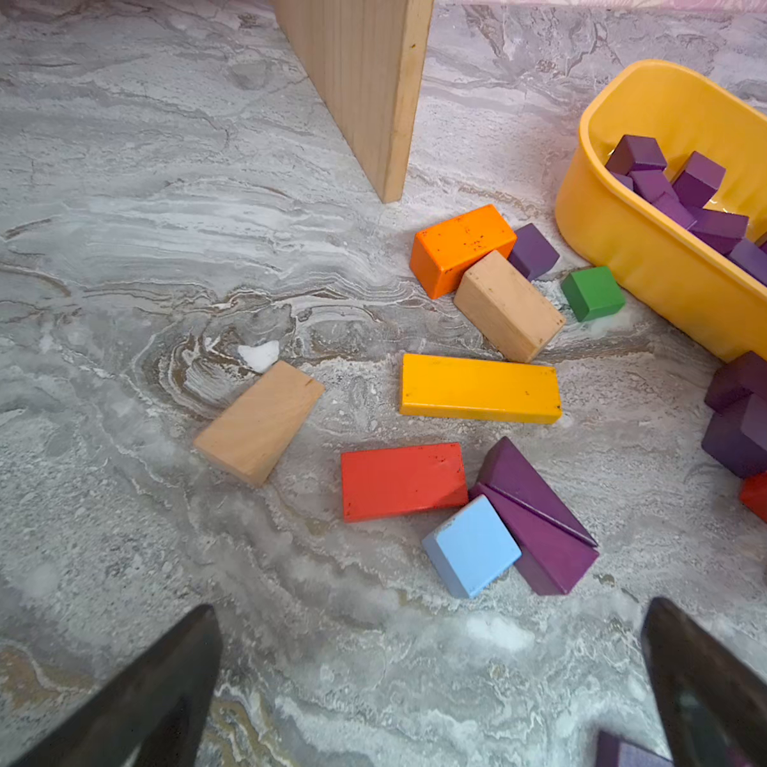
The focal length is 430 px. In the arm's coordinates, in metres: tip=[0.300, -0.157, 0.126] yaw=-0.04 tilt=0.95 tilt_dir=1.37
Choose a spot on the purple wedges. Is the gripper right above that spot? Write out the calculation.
Purple wedges: at (552, 561)
Spot straight below the gripper: (379, 614)
Gap right in the image ≈ 0.073 m
Gap up in the image ≈ 0.020 m
Image right, in the arm's axes = (cos(yaw), sin(yaw)) = (cos(-0.04), sin(-0.04)) = (0.999, -0.040)
Image up, in the arm's axes = (-sin(yaw), cos(yaw)) = (0.040, 0.999)
Move = gap right × image right + gap up × image up = 0.073 × (0.999, -0.040) + 0.020 × (0.040, 0.999) = (0.074, 0.017) m
New position = tip + move = (0.300, -0.157) + (0.074, 0.017) = (0.374, -0.140) m
Length of the move = √(0.074² + 0.017²) = 0.076 m
Lined up (within 0.02 m)? 0.076 ≥ 0.02, so no
